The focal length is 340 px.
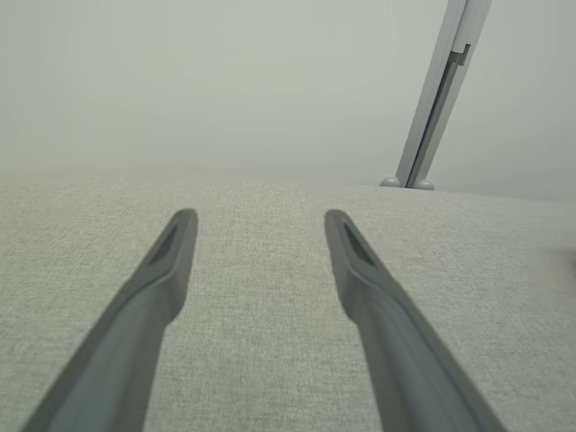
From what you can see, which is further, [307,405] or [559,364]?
[559,364]

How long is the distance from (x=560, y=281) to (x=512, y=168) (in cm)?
51.9

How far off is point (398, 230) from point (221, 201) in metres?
0.17

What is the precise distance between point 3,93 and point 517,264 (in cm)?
84.1

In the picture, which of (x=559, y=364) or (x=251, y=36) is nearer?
(x=559, y=364)

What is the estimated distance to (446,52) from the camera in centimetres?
57.6

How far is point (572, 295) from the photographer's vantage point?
0.26 meters

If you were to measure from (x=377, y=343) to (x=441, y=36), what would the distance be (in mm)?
633

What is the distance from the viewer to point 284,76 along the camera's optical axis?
589 mm

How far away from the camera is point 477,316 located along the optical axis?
229mm

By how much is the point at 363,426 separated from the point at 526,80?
26.64 inches

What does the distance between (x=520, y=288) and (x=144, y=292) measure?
0.906 ft

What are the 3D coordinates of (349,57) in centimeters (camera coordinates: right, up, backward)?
(10.6, 27.3, -57.3)

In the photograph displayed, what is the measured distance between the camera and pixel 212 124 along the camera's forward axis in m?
0.64

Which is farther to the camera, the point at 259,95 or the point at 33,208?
the point at 259,95

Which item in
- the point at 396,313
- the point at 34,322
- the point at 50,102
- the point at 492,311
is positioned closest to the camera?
the point at 396,313

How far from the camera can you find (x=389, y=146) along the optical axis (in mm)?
667

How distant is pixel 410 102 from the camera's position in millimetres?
621

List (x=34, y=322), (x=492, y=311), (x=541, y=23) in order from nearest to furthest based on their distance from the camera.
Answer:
(x=34, y=322) → (x=492, y=311) → (x=541, y=23)

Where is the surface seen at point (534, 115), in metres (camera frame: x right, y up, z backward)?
(0.462, 0.188, -0.639)

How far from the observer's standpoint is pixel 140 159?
67.7cm

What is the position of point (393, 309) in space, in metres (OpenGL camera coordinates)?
(0.022, -0.020, -0.074)

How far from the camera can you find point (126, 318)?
0.07 metres
